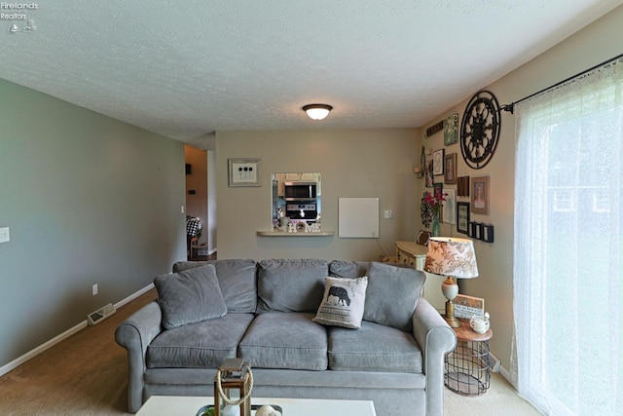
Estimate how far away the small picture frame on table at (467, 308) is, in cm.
255.5
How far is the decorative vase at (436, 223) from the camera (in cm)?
388.1
